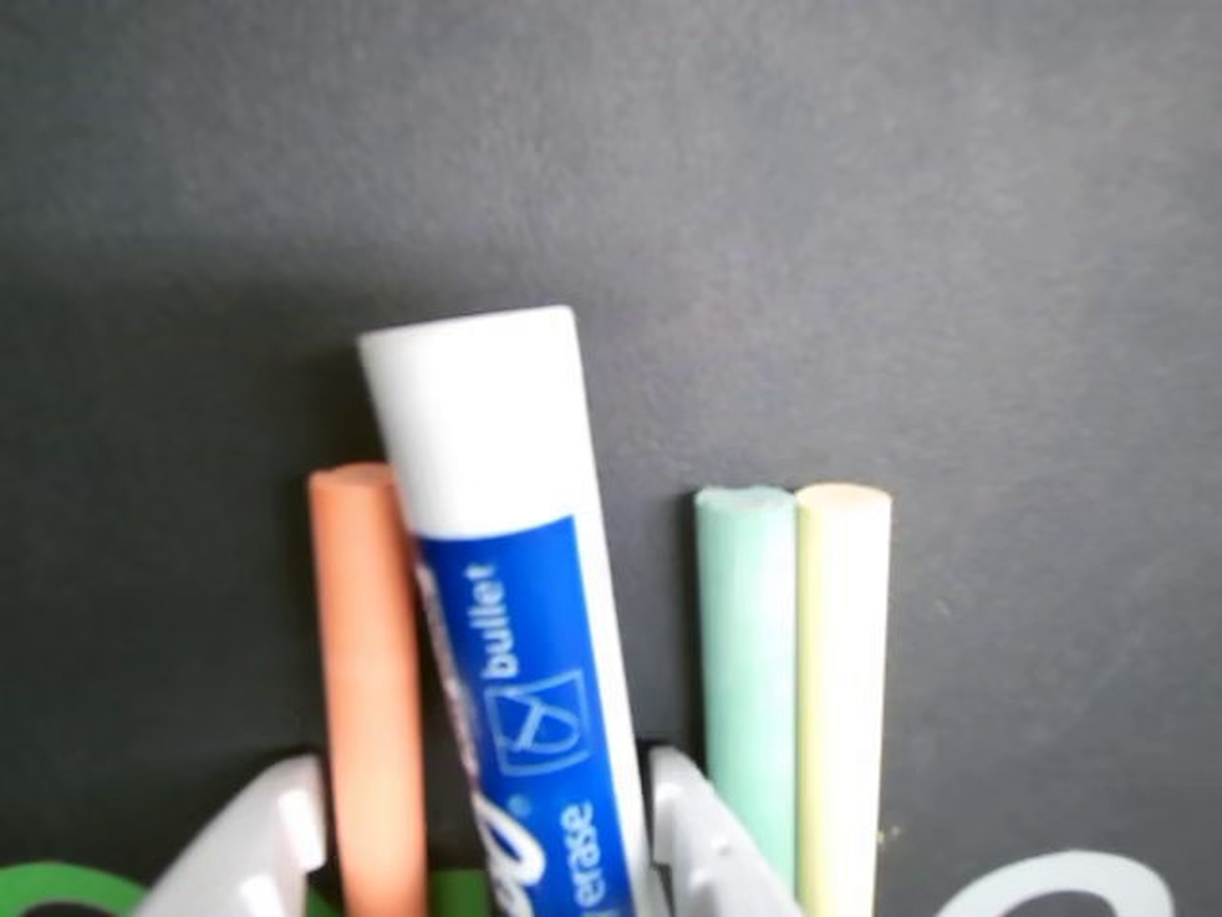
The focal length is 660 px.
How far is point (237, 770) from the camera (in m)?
0.08
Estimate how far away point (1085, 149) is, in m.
0.06
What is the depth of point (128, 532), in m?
0.07
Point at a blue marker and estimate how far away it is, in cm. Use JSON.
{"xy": [478, 396], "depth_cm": 5.1}
